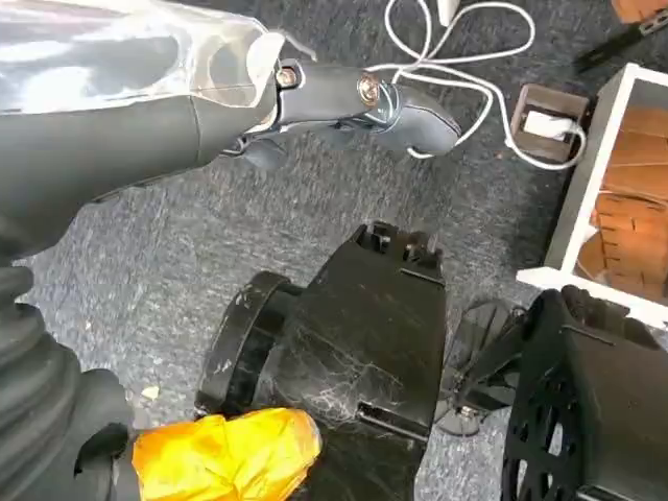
The camera is separated from pixel (444,31) by seventy-two centimetres.
The depth of pixel (99,295) is eighty-two centimetres.
The distance from the camera to pixel (522,137) is seventy centimetres.
In this image, the depth of pixel (453,255) is roughly seventy-two centimetres.
